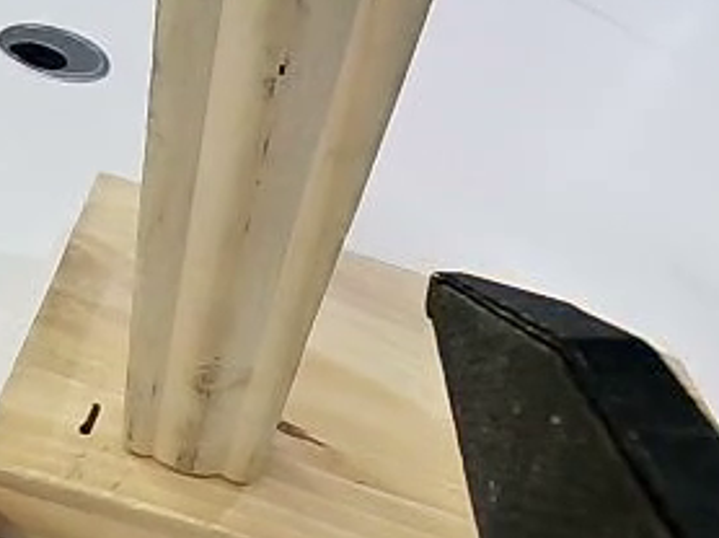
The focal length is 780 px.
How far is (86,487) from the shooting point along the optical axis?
0.566ft

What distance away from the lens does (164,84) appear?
12.1cm

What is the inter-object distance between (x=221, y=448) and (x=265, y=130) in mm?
87

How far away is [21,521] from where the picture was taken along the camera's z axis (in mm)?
177

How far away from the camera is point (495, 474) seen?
8.6cm

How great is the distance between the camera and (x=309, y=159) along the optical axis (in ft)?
0.421

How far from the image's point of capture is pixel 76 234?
23.4 cm

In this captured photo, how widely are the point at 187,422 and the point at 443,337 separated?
9.1cm

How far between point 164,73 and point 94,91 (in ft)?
0.906

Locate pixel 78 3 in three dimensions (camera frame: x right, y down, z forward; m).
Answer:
(-0.166, -0.158, 0.440)

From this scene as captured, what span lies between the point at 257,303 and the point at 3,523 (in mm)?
88

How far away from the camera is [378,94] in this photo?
0.397 feet

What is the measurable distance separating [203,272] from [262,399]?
38 millimetres

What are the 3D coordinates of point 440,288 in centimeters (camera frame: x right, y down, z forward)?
(0.9, 0.2, 9.9)

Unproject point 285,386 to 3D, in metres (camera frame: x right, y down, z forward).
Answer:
(-0.016, 0.025, 0.166)

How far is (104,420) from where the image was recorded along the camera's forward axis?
0.187 meters

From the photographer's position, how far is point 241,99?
0.390 feet
